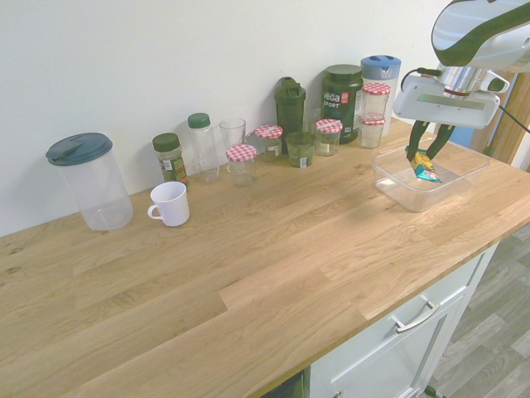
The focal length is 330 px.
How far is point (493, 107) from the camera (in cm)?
63.5
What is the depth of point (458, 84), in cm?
59.0
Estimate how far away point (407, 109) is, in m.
0.644
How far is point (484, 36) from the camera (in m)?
0.432
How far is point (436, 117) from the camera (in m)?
0.652
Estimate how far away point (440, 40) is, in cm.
48.2
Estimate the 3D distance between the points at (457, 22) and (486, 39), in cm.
4.6
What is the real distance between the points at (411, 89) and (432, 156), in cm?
17.5
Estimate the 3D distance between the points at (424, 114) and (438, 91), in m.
0.048
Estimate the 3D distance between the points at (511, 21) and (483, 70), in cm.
19.9
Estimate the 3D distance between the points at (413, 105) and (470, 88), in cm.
9.7
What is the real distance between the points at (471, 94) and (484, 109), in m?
0.047
